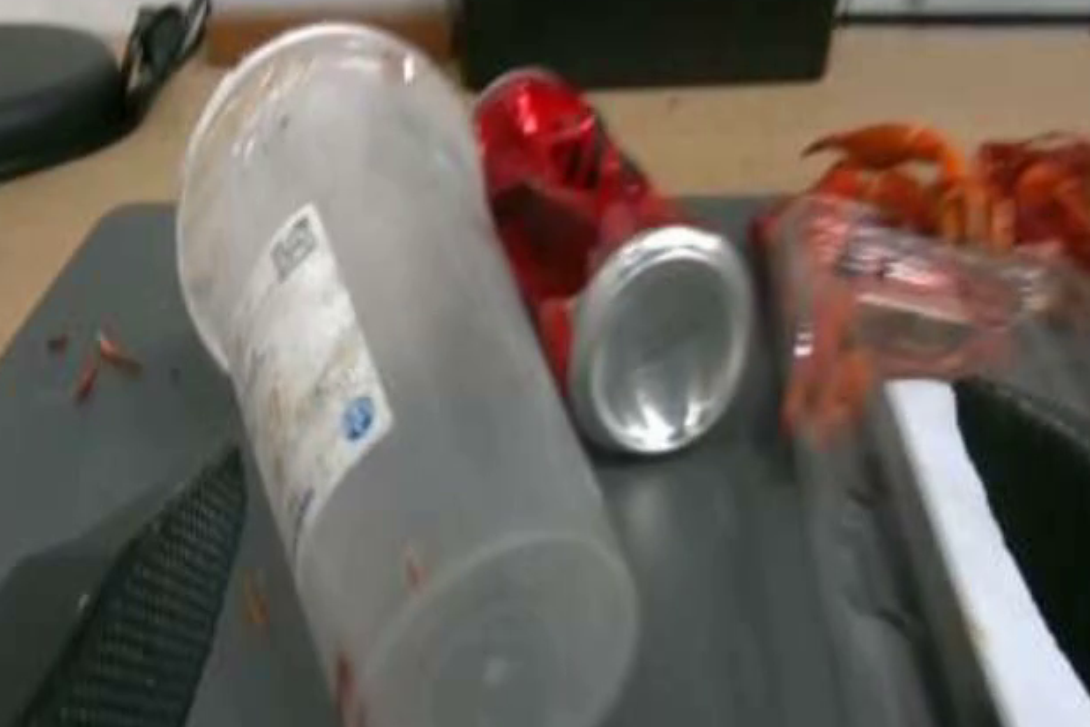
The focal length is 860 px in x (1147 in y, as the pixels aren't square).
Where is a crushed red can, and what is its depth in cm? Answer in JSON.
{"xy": [639, 295], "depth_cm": 23.1}
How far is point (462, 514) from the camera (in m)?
0.148
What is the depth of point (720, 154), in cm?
44.3
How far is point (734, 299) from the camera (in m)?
0.239
